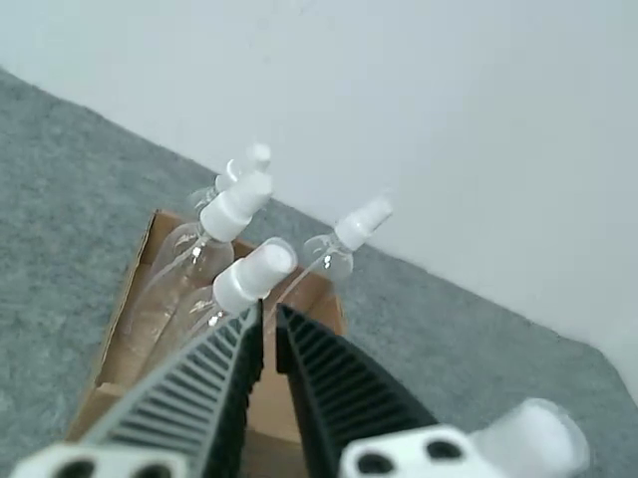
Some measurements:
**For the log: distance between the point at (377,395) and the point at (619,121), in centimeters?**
60.3cm

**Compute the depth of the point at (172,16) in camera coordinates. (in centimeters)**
47.7cm

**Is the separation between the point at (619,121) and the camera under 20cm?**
No

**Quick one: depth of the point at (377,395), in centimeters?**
9.0cm

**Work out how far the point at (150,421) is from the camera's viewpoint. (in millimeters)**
83mm

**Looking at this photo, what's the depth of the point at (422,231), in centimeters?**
65.4cm

